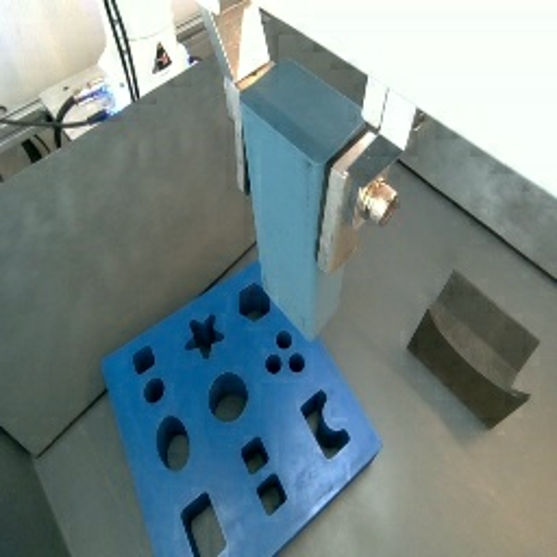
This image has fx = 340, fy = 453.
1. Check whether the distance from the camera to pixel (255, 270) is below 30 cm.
No.
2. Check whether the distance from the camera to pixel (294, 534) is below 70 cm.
Yes.
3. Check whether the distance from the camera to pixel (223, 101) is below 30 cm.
No.
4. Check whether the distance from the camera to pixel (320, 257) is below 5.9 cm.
No.
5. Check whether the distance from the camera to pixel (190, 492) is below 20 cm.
No.
